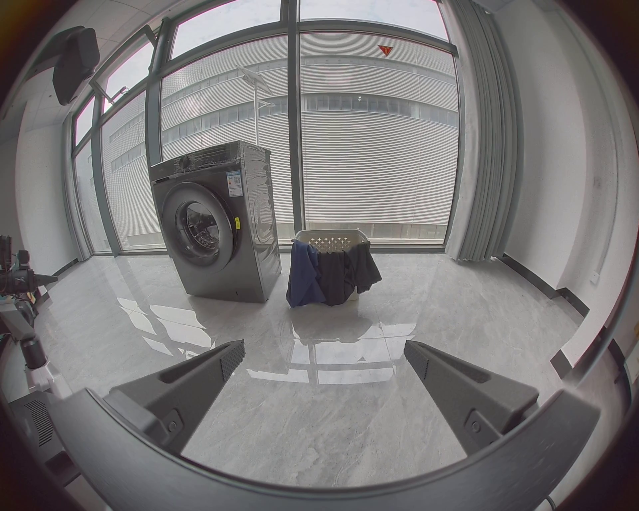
Which is farther from the spot the photo was taken from, point x=339, y=376 or point x=394, y=338?
point x=394, y=338
delta depth point x=301, y=157 vs point x=242, y=195? Measure in mm. Digits only.
597
Which one is more distant from the lens: point x=395, y=165 or point x=165, y=251?
point x=165, y=251
From where this photo was taken, how far away is point x=396, y=134? Measure in mm. Digits only.
1184
